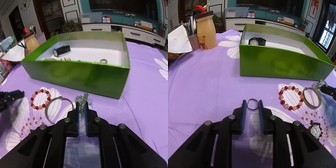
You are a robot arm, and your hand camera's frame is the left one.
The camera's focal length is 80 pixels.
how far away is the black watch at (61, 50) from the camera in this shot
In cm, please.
The black watch at (61, 50) sits about 27.2 cm away.
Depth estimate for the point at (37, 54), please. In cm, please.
Around 23.6 cm.
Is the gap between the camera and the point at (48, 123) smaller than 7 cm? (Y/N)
N
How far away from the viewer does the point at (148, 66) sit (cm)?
That's 19.0 cm.
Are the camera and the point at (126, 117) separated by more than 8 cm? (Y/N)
Y
